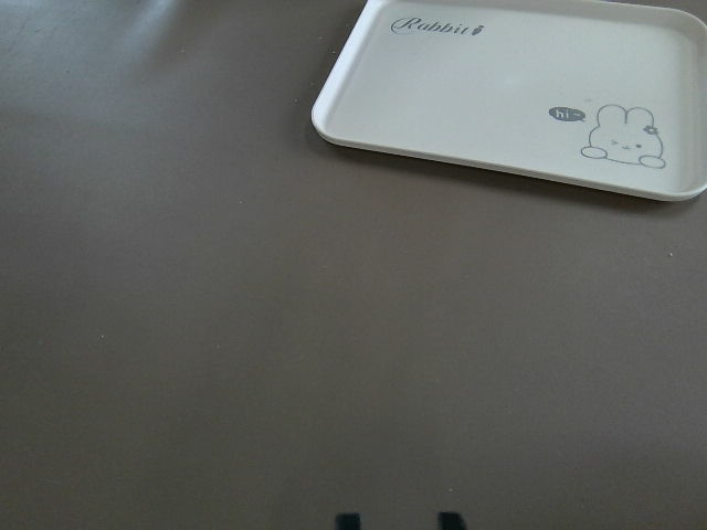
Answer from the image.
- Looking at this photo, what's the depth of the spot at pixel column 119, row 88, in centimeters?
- Approximately 49.4 centimeters.
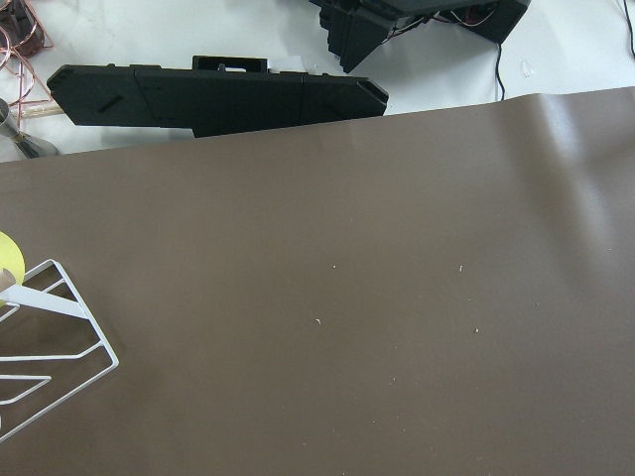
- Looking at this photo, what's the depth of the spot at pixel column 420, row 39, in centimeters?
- Approximately 73.3 centimeters.
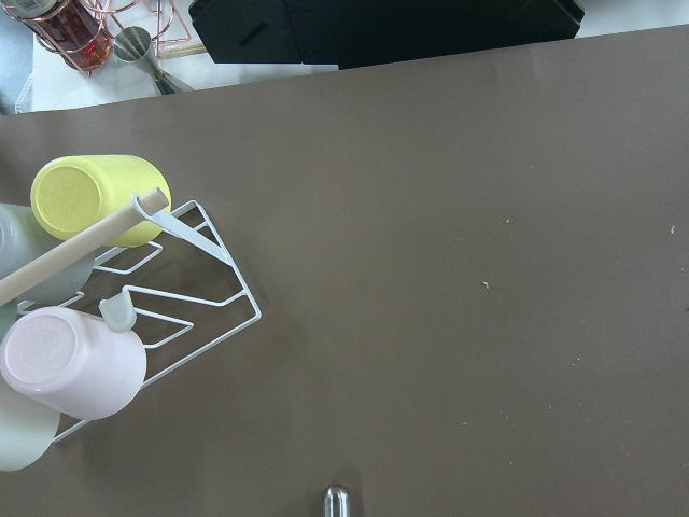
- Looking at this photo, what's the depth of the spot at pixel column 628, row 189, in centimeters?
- Approximately 46.4 centimeters.
